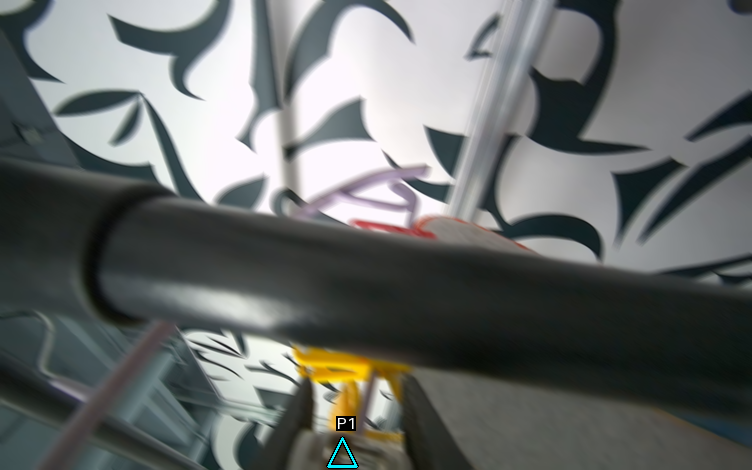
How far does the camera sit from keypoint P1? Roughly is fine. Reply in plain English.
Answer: Along the camera's viewing axis, keypoint P1 is 0.07 m out.
